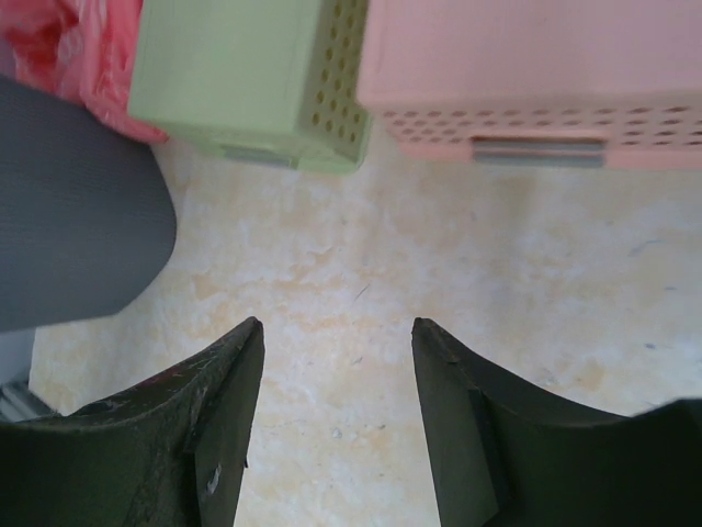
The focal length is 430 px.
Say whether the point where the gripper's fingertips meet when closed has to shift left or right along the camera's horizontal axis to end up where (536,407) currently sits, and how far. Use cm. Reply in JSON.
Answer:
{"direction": "right", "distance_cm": 3.6}

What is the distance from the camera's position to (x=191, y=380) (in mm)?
89

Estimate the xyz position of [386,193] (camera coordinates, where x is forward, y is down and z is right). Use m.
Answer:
(0.337, -0.057, 0.028)

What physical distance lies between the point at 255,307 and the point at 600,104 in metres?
0.312

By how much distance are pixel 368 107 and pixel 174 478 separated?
0.763 ft

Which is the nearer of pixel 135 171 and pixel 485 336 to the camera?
pixel 485 336

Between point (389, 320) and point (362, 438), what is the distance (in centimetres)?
9.9

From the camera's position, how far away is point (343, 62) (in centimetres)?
30.7

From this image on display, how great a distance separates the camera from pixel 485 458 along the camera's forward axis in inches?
3.00

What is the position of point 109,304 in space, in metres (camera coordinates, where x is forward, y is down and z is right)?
(0.470, 0.041, -0.266)

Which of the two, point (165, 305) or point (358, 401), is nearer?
point (358, 401)

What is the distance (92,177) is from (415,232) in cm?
29.8

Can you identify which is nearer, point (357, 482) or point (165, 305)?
point (357, 482)

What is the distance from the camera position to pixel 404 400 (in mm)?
326

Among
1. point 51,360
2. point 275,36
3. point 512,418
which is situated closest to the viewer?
point 512,418

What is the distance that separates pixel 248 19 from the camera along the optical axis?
301 mm

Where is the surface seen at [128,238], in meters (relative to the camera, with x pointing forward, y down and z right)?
(0.419, -0.028, -0.218)

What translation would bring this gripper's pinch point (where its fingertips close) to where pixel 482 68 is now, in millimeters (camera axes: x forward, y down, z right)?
(70, -122, 71)

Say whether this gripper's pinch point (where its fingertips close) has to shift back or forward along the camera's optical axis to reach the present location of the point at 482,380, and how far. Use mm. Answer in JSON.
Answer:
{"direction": "back", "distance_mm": 59}

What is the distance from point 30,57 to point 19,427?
0.677 meters

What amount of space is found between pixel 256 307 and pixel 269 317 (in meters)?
0.018

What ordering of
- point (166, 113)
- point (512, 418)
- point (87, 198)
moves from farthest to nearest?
point (87, 198) > point (166, 113) > point (512, 418)

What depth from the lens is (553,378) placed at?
27.5 cm

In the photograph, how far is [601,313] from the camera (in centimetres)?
26.2

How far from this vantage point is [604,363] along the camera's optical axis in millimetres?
261

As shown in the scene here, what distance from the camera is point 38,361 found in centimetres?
61.1

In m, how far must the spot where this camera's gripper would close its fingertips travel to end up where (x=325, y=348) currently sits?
0.221
